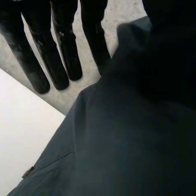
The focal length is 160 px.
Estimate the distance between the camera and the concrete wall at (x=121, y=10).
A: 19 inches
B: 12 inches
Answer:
A
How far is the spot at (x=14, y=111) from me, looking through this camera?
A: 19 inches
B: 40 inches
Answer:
A
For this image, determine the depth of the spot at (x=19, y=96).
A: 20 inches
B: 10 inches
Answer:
A
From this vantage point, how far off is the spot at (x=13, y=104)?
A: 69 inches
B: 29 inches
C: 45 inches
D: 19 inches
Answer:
D
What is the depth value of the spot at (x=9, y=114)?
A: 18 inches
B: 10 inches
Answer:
A
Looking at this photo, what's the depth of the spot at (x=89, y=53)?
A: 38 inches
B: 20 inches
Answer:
B
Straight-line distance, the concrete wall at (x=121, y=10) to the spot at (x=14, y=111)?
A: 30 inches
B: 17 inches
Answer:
B
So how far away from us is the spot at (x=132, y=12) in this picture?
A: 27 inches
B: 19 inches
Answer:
B
